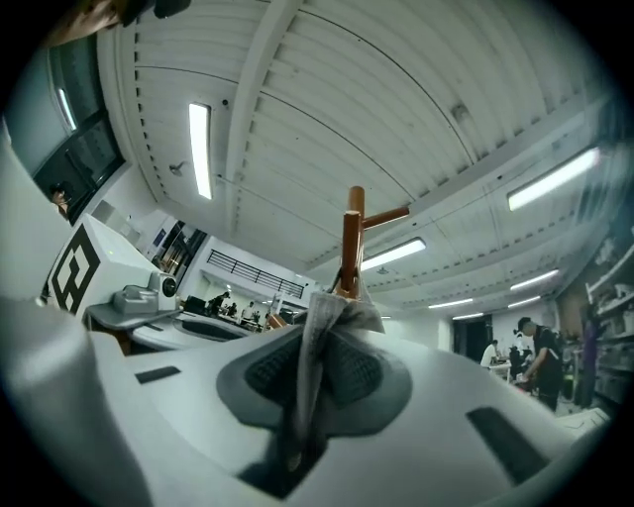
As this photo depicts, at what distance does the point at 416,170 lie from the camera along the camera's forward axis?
3.827 feet

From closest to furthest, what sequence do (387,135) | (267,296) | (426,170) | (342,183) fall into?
(387,135)
(426,170)
(342,183)
(267,296)

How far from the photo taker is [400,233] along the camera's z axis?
6.236 ft

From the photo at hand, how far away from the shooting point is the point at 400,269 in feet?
9.234

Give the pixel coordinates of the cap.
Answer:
(326, 318)

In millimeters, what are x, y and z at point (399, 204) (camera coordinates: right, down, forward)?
(941, -565, 1563)

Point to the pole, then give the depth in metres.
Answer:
[352,238], 0.141 metres

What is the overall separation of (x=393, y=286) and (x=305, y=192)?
3.107 metres

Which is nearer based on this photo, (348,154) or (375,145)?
(375,145)

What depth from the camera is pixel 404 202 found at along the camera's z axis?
151.7 cm

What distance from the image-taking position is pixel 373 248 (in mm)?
2237

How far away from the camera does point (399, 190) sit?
140.6 cm

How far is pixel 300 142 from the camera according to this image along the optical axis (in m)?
1.201

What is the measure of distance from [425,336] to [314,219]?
5.103m

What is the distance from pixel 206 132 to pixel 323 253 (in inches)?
98.24

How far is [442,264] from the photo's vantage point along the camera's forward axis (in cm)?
234.1

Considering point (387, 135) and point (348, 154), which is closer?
point (387, 135)

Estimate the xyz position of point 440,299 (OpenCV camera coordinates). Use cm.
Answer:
(351.4, 134.7, 350.2)

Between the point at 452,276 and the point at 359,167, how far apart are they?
8.824 feet
